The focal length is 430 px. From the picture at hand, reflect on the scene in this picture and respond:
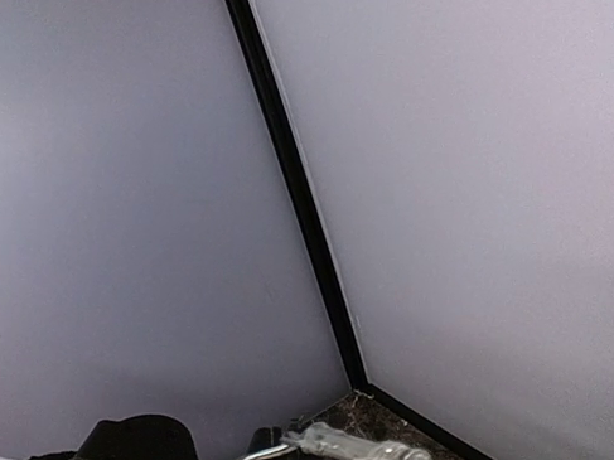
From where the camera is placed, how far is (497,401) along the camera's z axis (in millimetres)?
539

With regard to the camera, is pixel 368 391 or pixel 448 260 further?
pixel 368 391

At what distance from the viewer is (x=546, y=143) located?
35.0cm

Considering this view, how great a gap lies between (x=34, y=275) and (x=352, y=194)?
0.52 meters

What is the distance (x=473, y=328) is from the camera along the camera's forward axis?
21.22 inches

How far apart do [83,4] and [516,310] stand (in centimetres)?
75.9

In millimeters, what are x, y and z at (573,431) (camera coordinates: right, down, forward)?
(331, 247, 426)

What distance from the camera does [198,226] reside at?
0.71 meters

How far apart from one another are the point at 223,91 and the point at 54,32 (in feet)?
1.00

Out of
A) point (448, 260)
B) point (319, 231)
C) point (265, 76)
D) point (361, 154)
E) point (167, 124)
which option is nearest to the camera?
point (448, 260)

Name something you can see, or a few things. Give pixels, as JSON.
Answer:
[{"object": "clear bulb", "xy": [376, 456]}]

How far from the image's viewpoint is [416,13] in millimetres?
414

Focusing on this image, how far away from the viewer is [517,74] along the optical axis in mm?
346

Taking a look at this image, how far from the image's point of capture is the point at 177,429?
21.9 cm

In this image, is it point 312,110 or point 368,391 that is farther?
point 368,391

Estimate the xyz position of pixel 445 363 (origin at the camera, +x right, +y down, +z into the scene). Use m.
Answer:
(0.214, 0.204, 0.622)

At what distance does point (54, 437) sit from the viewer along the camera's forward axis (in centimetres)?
60.3

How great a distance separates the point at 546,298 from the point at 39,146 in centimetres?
70.7
